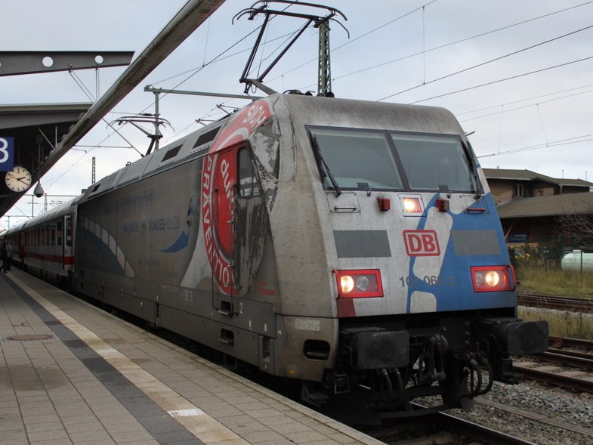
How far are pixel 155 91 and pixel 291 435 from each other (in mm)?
17215

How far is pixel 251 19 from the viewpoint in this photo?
35.6ft

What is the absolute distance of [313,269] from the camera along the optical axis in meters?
5.62

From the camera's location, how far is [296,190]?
5.89 meters

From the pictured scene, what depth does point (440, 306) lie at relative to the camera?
581 cm

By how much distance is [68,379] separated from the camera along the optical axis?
7076 millimetres

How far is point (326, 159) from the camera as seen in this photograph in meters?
6.13

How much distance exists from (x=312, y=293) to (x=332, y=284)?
0.22 metres

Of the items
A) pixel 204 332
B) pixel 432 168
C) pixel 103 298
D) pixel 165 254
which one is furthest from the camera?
pixel 103 298

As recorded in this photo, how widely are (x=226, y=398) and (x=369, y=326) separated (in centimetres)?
161

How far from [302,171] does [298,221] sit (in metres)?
0.49

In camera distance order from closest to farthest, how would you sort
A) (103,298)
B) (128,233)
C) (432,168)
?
(432,168), (128,233), (103,298)

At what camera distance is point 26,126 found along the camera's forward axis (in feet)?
48.9

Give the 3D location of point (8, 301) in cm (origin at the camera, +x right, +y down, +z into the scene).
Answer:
(-795, 219, 1738)

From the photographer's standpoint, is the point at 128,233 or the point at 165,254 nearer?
the point at 165,254

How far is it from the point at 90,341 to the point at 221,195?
4165 millimetres

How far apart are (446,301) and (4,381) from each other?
488cm

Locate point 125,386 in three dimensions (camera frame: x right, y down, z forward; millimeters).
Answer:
(-1826, 1747, 6671)

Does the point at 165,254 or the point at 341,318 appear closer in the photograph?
the point at 341,318

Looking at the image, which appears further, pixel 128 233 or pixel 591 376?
pixel 128 233

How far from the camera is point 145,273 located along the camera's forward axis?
10769 millimetres

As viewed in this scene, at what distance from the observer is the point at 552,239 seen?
38417 mm

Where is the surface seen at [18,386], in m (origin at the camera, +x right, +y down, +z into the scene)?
(-2.97, 1.75, 6.71)
